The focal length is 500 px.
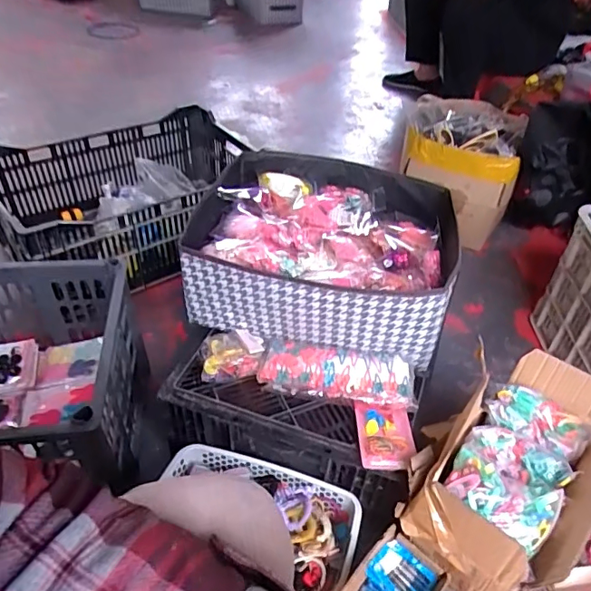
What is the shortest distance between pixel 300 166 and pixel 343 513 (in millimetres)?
602

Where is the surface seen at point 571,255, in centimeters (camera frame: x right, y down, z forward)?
(57.4, -8.4, 102.2)

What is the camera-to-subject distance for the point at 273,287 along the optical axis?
28.33 inches

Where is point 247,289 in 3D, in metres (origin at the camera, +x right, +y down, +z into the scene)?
(-0.070, -0.008, 0.742)

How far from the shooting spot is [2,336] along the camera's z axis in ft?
3.077

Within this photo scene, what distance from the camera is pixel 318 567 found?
685 mm

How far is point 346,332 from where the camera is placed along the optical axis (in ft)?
2.496

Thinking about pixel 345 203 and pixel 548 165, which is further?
pixel 548 165

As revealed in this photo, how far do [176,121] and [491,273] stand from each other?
0.969 metres

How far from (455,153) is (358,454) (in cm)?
87.2

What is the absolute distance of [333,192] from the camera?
3.024 ft

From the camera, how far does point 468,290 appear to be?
1.278 m

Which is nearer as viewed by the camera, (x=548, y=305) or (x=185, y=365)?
(x=185, y=365)

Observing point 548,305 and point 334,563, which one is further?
point 548,305

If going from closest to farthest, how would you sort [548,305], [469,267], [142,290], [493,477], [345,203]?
[493,477] → [345,203] → [548,305] → [142,290] → [469,267]

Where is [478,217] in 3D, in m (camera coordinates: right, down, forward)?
(0.489, -0.207, 1.333)

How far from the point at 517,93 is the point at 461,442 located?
1642 mm

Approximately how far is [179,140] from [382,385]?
42.12 inches

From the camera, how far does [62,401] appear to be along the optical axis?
0.853 m

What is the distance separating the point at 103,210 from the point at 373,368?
937mm

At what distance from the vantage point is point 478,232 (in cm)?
134.9

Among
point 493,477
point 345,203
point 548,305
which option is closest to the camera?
point 493,477

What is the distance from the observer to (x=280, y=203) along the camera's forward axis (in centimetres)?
89.8
